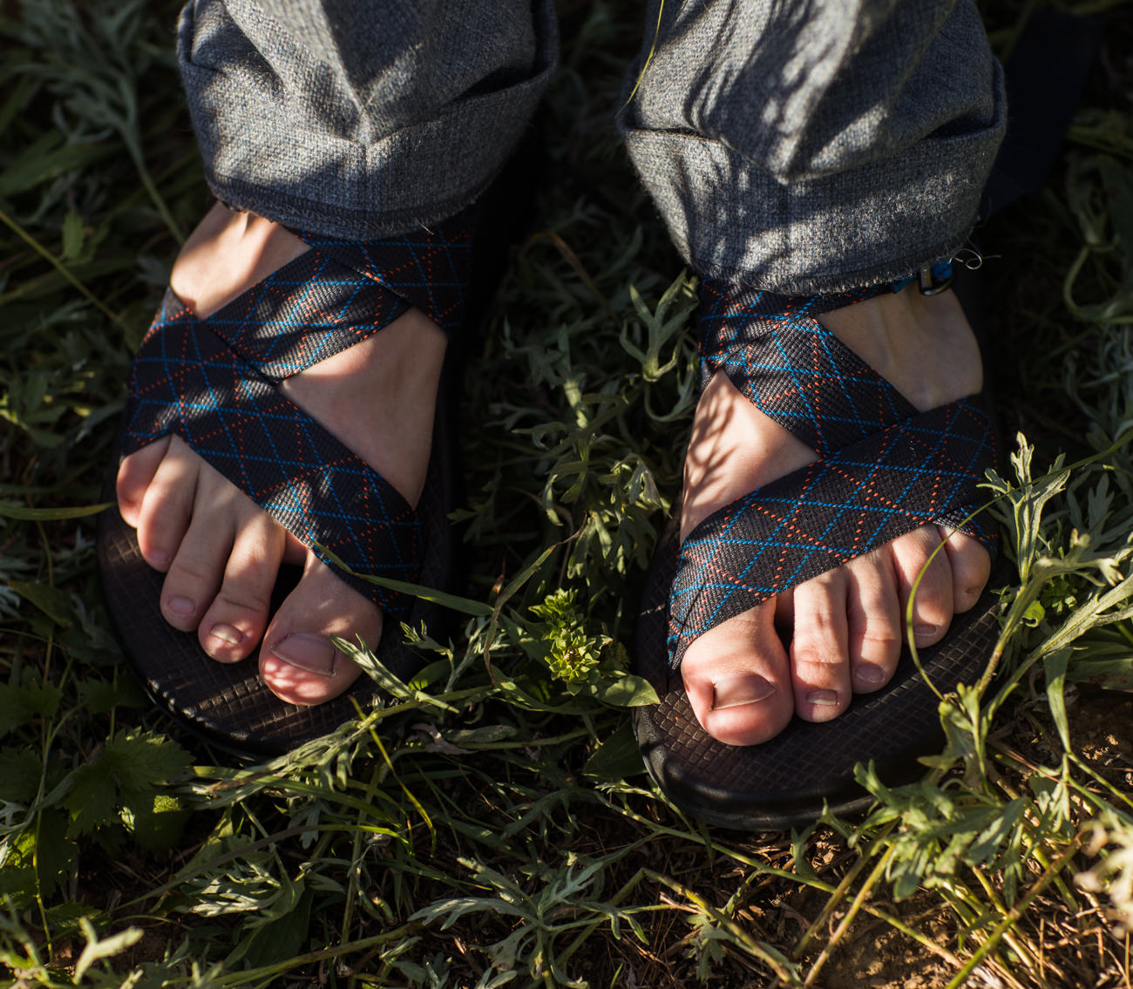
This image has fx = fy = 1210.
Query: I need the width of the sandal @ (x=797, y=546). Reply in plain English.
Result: About 106 mm across.
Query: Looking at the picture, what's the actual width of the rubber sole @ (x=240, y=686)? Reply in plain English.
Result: Roughly 111 mm.
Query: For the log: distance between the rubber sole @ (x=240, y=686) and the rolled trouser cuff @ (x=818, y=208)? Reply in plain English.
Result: That's roughly 235 mm.
